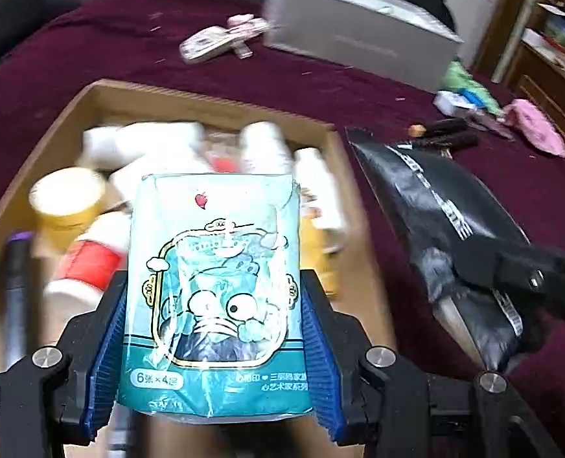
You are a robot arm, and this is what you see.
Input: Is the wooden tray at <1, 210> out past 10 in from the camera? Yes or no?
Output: No
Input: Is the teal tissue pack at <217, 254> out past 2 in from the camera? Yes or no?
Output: Yes
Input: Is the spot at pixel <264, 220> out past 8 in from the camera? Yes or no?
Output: No
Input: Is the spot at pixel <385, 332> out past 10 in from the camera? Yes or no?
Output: No
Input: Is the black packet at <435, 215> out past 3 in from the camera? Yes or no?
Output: Yes
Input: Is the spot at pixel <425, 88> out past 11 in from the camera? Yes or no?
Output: Yes
